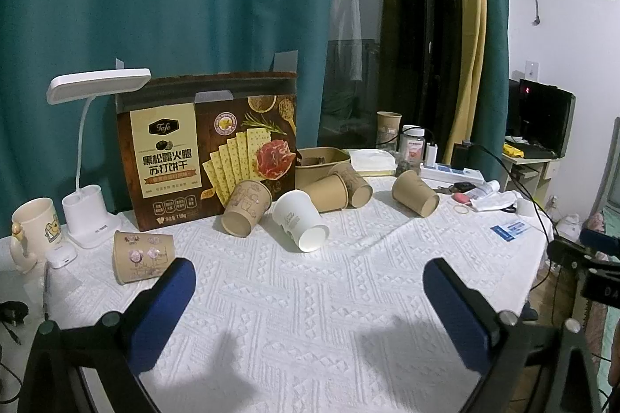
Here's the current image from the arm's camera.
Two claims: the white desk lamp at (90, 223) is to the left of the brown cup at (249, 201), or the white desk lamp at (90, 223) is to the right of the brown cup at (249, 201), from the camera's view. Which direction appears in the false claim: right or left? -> Right.
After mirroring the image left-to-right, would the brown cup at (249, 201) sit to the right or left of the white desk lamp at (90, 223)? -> Left.
